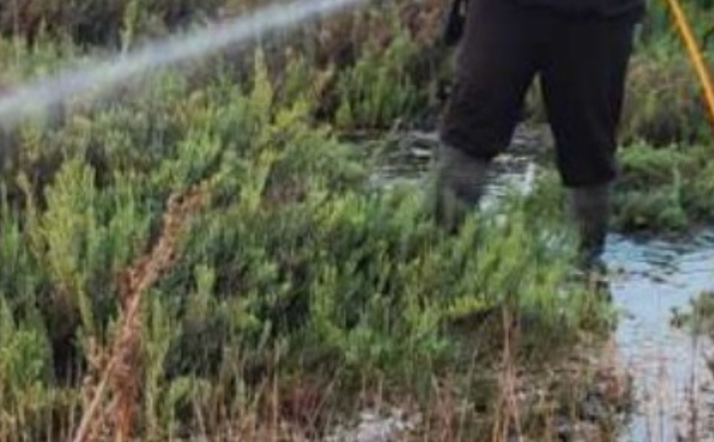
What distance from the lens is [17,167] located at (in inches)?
315

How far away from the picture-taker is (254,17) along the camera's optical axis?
37.8ft

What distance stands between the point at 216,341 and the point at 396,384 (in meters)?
0.50

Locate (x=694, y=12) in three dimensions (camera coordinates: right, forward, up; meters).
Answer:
(1.86, 13.89, 1.15)

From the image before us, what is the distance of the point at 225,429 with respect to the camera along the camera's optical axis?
5546 millimetres

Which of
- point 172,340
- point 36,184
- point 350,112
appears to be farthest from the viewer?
point 350,112

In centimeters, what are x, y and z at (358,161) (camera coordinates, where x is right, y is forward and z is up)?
(1, 917, 22)

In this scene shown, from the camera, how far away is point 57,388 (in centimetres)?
661

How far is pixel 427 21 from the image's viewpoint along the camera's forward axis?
482 inches

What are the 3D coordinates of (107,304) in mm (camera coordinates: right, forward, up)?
(-700, 7033, -233)

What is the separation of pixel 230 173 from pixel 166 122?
57 cm

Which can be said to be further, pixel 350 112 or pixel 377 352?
pixel 350 112

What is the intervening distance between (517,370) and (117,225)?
3.94 feet

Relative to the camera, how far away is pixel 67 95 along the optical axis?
8.62 metres

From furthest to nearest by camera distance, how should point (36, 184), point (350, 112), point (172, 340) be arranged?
point (350, 112) > point (36, 184) > point (172, 340)

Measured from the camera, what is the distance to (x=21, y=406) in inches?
224

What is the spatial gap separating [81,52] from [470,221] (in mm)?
3470

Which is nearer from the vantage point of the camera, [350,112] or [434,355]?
[434,355]

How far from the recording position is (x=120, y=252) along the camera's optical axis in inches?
279

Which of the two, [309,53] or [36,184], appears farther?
[309,53]

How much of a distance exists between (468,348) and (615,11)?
1546 millimetres

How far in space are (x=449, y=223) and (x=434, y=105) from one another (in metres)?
3.32

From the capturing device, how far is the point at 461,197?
28.6 ft
